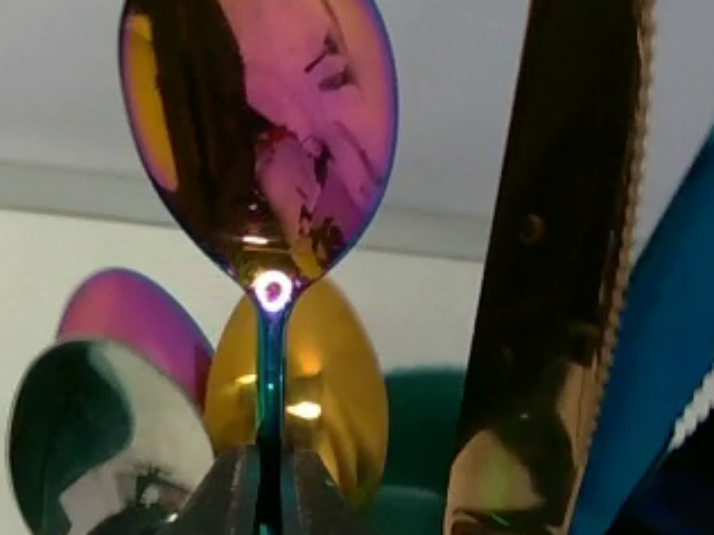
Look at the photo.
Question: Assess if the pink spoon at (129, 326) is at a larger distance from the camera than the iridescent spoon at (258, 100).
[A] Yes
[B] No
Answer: [A] Yes

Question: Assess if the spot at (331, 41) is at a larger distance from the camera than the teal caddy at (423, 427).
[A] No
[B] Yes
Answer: [A] No

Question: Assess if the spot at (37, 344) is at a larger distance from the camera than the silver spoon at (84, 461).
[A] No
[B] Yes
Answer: [B] Yes

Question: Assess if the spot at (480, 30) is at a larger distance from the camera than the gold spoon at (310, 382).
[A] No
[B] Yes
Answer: [B] Yes

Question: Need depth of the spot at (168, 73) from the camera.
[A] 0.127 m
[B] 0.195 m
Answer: [A] 0.127 m

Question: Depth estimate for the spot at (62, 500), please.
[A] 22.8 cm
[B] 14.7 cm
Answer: [B] 14.7 cm

